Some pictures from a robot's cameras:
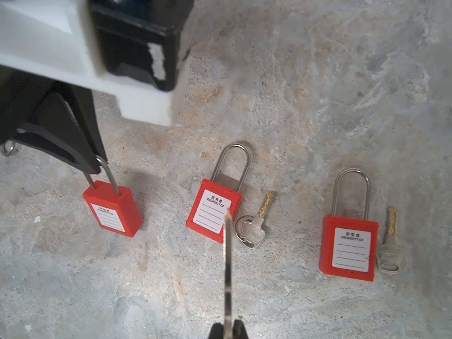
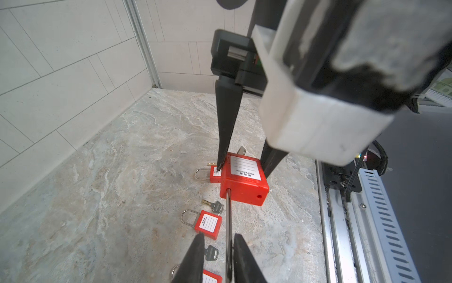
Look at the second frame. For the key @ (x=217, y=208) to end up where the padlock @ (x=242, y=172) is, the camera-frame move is 23 mm right, 102 mm up and 214 mm back.
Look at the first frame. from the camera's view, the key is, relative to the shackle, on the left.
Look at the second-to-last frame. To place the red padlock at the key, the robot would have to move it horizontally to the left in the image.
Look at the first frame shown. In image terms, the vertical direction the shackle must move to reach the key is down.
